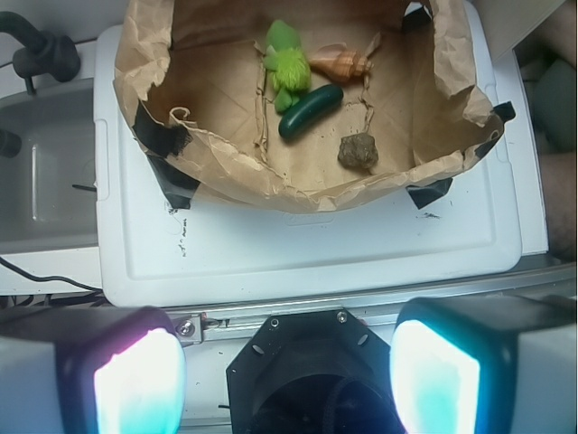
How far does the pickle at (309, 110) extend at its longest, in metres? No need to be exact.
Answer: 0.07 metres
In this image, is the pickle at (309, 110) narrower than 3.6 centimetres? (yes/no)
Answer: yes
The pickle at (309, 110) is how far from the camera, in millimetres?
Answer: 273 millimetres
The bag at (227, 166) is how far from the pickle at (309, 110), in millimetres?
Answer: 145 millimetres
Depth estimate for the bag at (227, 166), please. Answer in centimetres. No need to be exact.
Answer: 16 centimetres
